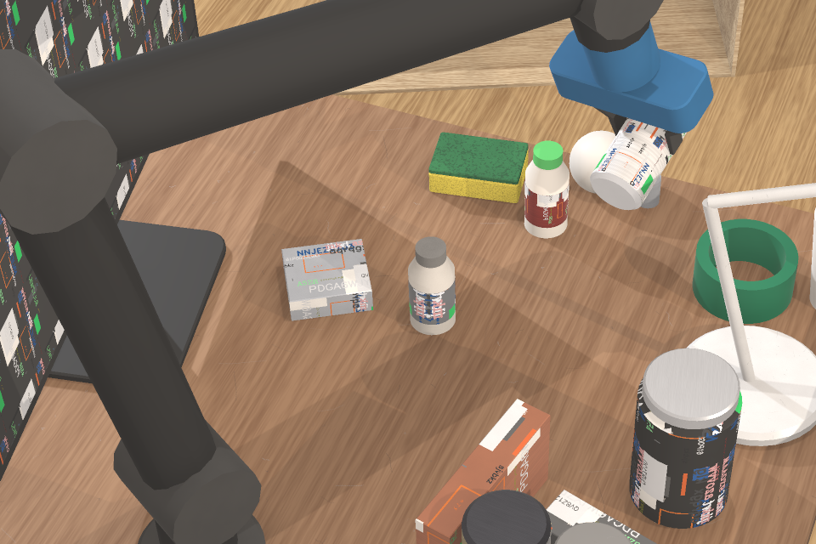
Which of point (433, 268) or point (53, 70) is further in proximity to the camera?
point (433, 268)

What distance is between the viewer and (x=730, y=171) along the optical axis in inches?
120.03

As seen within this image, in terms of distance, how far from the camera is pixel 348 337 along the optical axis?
1.785 m

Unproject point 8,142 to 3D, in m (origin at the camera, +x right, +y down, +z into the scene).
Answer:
(-0.250, -0.081, 1.123)

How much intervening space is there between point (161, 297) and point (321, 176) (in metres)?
0.243

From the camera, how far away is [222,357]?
177.1 centimetres

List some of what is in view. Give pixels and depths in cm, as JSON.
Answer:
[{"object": "box", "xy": [327, 280], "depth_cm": 180.2}]

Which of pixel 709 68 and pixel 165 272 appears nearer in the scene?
pixel 165 272

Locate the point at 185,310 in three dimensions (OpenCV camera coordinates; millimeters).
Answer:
(-223, 39, 1804)

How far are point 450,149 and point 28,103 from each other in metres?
0.838

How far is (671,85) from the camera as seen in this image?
5.060 feet

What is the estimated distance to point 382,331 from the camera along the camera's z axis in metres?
1.789

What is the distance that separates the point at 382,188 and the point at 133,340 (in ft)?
2.186

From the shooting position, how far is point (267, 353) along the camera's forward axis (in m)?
1.774

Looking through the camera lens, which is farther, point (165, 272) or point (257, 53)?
point (165, 272)

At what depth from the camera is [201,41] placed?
1.240 metres

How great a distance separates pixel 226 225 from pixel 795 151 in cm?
146.1

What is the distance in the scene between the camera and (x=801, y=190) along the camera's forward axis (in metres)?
1.527
